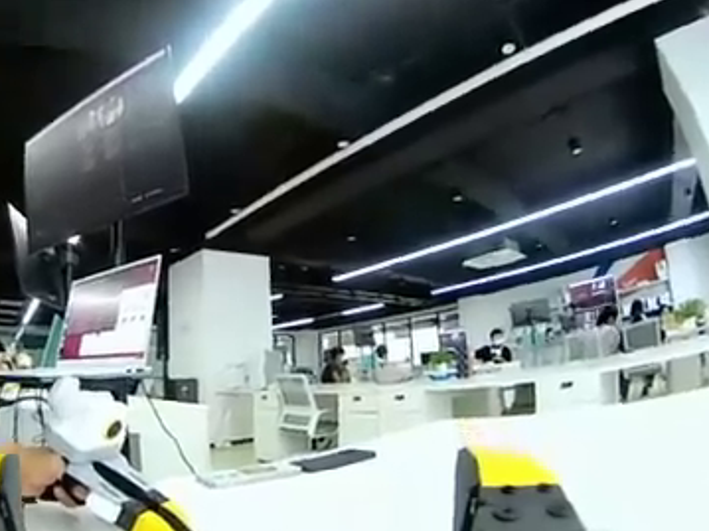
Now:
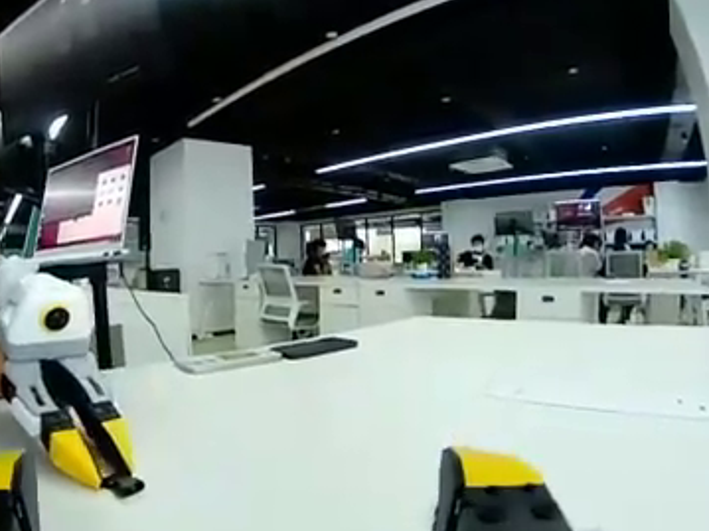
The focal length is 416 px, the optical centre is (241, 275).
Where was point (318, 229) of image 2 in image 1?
[337, 337]
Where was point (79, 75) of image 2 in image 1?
[104, 192]
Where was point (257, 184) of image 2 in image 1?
[275, 294]
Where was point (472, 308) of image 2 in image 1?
[493, 405]
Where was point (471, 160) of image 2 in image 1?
[484, 255]
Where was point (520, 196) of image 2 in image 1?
[534, 284]
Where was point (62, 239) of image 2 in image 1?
[84, 352]
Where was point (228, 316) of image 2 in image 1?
[246, 426]
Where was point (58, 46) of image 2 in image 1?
[83, 162]
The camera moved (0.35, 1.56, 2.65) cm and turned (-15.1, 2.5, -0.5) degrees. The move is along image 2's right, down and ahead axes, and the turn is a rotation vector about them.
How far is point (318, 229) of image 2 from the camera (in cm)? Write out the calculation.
Match in image 1: (337, 337)
Lens distortion: small
Corrected for the turn = (337, 337) rotated by (15.1, -2.5, 0.5) degrees = (318, 227)
Disparity in y = 227 - 229 = -2 px, too small to triangulate
Depth ≈ 513.7 cm
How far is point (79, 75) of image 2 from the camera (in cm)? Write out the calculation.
Match in image 1: (104, 192)
Lens distortion: too large to triangulate
Depth ≈ 75.4 cm
